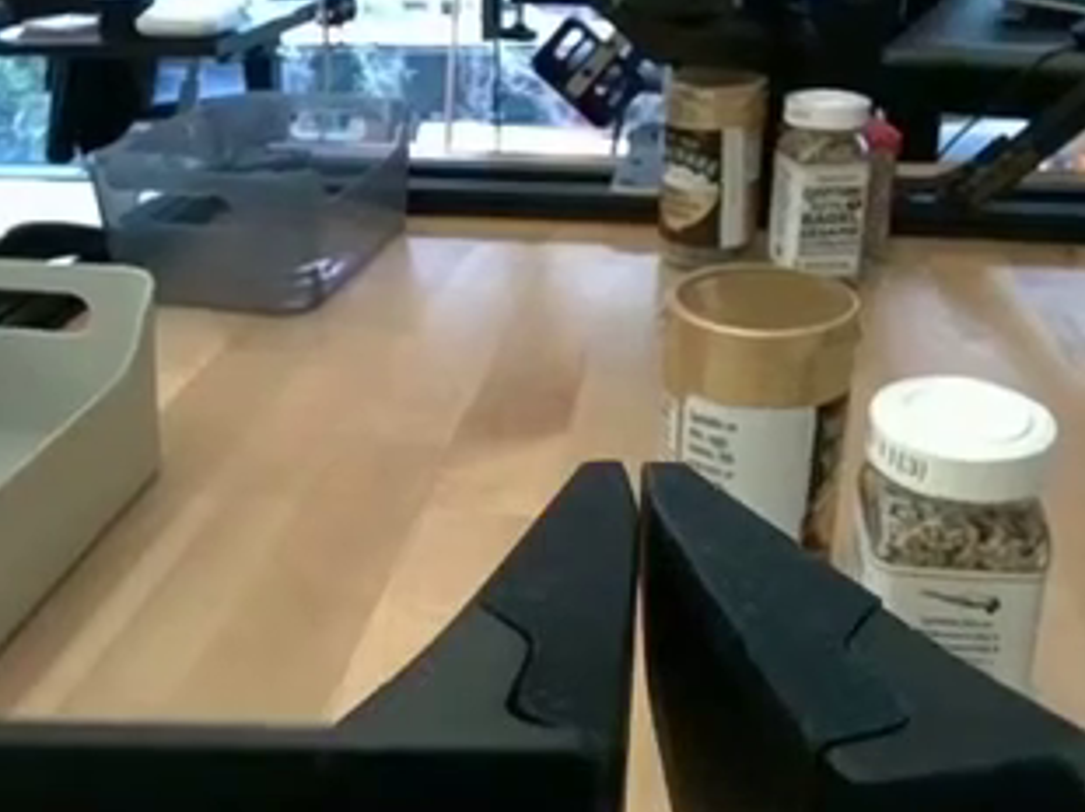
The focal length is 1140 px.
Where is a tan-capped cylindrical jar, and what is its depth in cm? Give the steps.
Position in the image: (719, 99)
Endpoints: (665, 164), (756, 170)
Apparent size = sqrt((756 - 665)**2 + (170 - 164)**2) = 91 px
Actual size ~ 5.2 cm
Distance from the camera = focal length * actual size / apparent size = 1140 * 5.2 / 91 = 65.1 cm
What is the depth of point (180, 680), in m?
0.354
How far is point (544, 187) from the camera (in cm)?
78.2
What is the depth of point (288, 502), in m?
0.452
